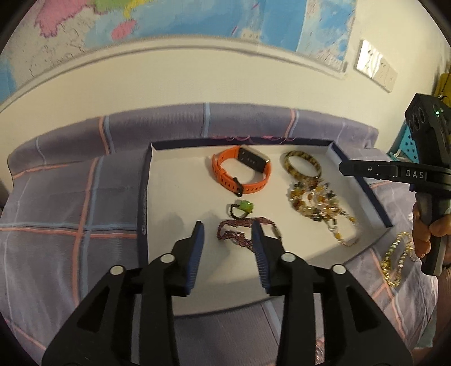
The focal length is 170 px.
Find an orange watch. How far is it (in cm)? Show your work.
Pixel: (249, 156)
Endpoints: (215, 178), (270, 161)
Span in the image = √((270 − 215)² + (178 − 161)²) = 58 px
Physical span ≈ 6.8 cm
Depth = focal length × physical span ÷ span in the image = 170 × 6.8 ÷ 58 = 19.9 cm
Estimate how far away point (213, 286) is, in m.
0.124
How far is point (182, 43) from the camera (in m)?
0.180
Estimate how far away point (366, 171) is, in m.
0.144
